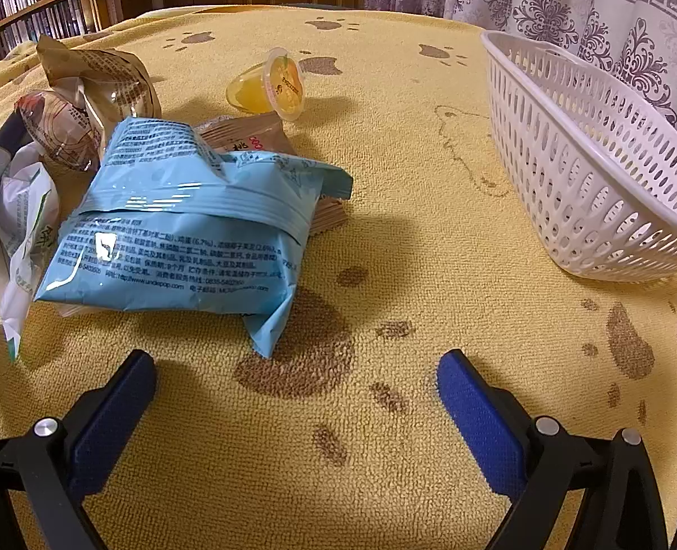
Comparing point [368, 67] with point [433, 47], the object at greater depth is point [433, 47].
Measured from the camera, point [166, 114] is 7.7 inches away.
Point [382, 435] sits 4.1 inches from the camera.
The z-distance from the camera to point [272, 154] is 4.0 inches.
